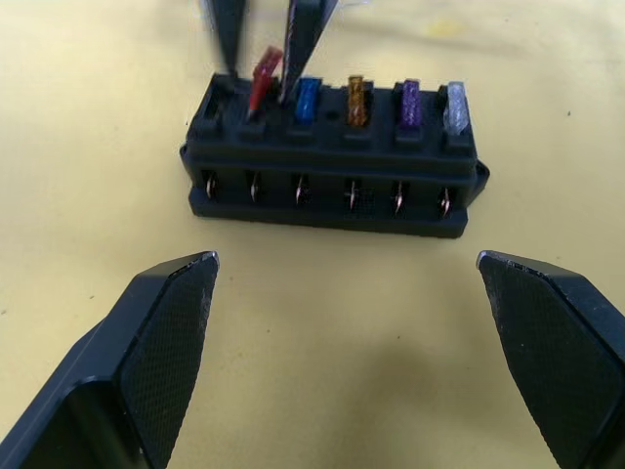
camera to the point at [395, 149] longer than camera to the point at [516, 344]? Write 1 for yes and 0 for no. 1
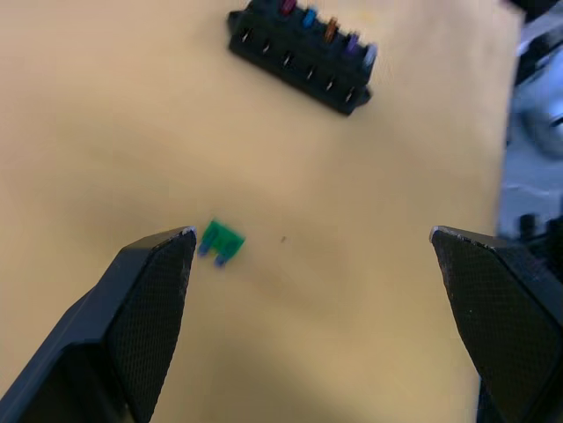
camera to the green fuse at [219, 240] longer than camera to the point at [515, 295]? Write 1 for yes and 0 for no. 1
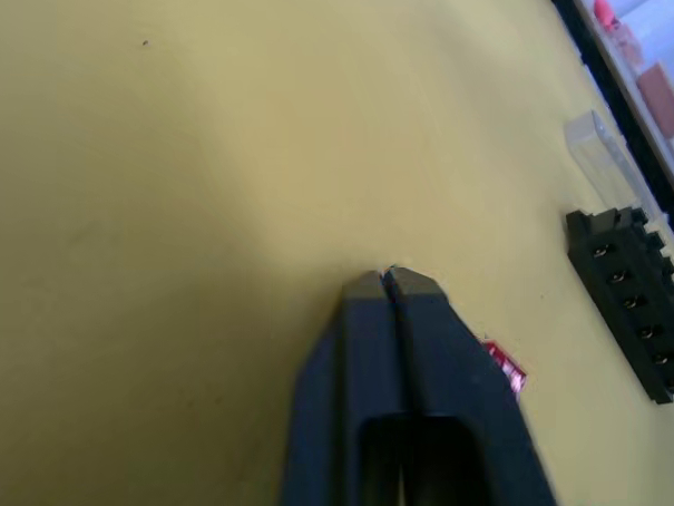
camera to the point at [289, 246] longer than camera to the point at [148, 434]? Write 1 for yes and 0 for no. 1
